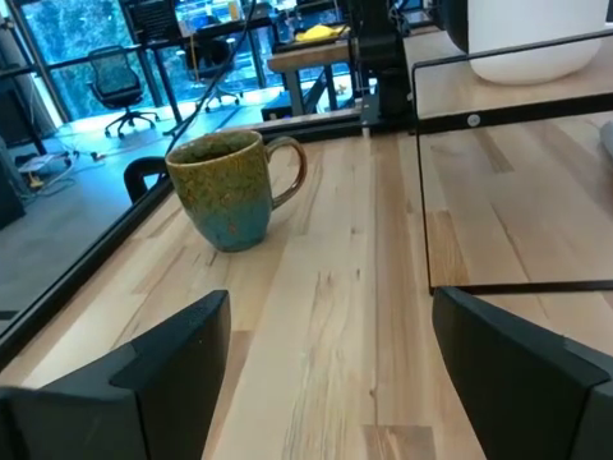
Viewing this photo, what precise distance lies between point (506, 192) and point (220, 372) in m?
0.462

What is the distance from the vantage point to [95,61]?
4.363 metres

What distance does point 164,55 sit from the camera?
428.9cm

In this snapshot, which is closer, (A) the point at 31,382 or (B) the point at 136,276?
(A) the point at 31,382

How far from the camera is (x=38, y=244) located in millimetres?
2692

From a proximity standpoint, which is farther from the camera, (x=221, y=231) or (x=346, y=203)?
(x=346, y=203)

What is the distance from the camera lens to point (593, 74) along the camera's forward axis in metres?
0.294

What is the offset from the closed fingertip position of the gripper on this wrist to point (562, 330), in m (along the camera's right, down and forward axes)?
(0.174, 0.051, 0.185)

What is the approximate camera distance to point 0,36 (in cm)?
378.4

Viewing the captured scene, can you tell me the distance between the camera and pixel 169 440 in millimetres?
68

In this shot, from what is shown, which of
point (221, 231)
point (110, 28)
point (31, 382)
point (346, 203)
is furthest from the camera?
point (110, 28)

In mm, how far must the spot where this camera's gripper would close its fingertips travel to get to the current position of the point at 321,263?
310

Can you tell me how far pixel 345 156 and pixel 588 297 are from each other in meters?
0.418

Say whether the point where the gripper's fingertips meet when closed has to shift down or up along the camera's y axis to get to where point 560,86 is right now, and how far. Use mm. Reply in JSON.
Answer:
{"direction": "up", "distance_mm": 118}

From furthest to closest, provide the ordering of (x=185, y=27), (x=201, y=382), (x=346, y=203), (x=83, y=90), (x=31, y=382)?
1. (x=83, y=90)
2. (x=185, y=27)
3. (x=346, y=203)
4. (x=31, y=382)
5. (x=201, y=382)

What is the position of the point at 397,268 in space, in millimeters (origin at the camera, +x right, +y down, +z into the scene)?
(85, 36, 389)

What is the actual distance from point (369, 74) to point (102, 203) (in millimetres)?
2959

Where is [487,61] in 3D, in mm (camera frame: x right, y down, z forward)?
(132, -123, 306)

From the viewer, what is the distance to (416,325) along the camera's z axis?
32.3 centimetres

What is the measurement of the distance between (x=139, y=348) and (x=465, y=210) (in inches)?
17.39

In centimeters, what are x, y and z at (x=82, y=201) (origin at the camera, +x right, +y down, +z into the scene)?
(-181.6, -23.3, 327.2)

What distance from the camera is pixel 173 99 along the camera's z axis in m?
4.443

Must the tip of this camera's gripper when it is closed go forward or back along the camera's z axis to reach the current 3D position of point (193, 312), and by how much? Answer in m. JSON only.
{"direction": "back", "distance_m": 0.020}

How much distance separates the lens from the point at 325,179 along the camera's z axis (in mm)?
602

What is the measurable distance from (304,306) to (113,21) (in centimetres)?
497.8

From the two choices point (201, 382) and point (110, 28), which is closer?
point (201, 382)

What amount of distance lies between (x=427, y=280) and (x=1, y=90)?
4559 mm
